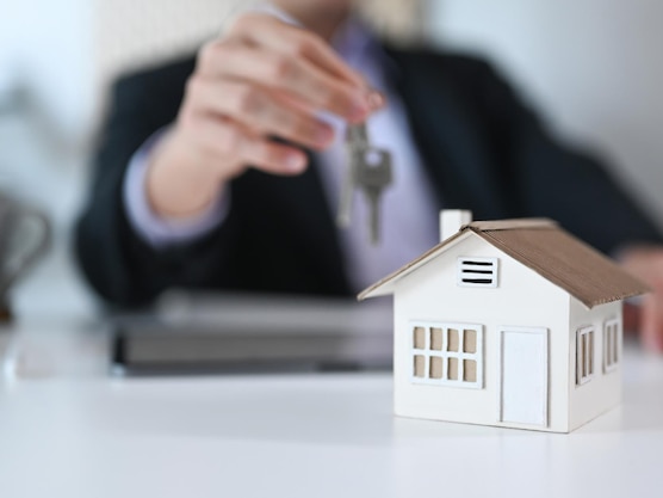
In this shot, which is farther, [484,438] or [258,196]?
[258,196]

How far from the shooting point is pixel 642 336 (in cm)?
71

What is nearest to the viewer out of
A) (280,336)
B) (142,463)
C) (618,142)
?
(142,463)

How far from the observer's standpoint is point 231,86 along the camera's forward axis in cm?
61

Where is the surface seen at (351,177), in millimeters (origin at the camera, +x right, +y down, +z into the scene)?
(13, -49, 562)

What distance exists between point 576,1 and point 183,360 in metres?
0.89

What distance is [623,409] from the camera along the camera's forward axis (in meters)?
0.48

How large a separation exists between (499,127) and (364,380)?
0.71 metres

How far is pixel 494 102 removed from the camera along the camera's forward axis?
3.95 ft

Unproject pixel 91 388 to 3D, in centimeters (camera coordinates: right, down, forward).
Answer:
(-16, 9, 55)

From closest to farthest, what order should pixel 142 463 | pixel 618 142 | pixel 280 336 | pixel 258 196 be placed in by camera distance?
pixel 142 463 < pixel 280 336 < pixel 258 196 < pixel 618 142

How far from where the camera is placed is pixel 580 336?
423mm

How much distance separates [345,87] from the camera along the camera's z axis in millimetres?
552

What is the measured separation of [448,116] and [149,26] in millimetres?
509

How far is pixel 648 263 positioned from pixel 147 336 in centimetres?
45

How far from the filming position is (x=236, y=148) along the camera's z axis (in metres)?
0.63

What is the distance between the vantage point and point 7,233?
33.9 inches

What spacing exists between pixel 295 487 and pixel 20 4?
1.11 metres

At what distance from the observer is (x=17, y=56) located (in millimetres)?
1262

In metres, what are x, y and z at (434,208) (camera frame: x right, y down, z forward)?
(0.13, -0.05, 1.08)

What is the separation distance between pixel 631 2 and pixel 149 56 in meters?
0.73

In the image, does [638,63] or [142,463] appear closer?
[142,463]
